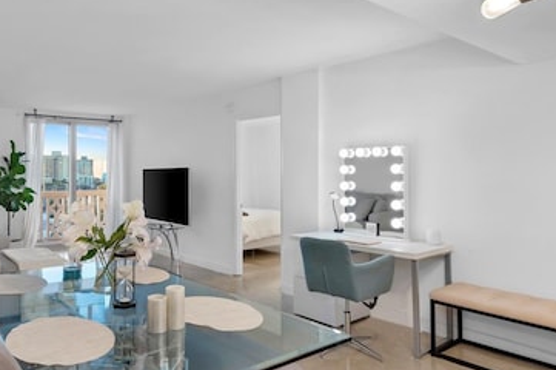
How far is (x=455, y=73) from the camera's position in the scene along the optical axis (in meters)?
3.76

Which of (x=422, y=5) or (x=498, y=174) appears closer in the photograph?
(x=422, y=5)

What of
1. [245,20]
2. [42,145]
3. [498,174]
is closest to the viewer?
[245,20]

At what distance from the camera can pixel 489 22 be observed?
2530mm

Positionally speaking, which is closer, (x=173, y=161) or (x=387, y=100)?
(x=387, y=100)

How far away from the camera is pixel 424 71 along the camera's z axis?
391 centimetres

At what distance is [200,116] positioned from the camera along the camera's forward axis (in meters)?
5.92

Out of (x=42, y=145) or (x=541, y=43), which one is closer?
(x=541, y=43)

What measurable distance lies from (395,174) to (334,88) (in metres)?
1.07

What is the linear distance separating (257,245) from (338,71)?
117 inches

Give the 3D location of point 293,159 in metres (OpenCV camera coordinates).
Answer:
(0.13, -0.28, 4.77)

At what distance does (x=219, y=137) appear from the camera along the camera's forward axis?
568cm

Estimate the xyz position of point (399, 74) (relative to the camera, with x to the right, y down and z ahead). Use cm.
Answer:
(103, -99, 406)

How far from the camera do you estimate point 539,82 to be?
11.2 feet

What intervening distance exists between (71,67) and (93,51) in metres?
0.64

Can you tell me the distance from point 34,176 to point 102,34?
431cm

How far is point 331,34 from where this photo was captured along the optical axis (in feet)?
11.1

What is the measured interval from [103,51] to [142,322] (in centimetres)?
268

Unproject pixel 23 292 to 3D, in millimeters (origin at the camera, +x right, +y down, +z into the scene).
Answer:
(-1270, 538, 1961)

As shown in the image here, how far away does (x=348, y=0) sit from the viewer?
8.89ft

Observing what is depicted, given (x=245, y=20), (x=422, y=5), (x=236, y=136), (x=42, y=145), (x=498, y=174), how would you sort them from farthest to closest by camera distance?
(x=42, y=145), (x=236, y=136), (x=498, y=174), (x=245, y=20), (x=422, y=5)

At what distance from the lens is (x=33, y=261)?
3865mm

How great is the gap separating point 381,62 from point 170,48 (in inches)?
76.7
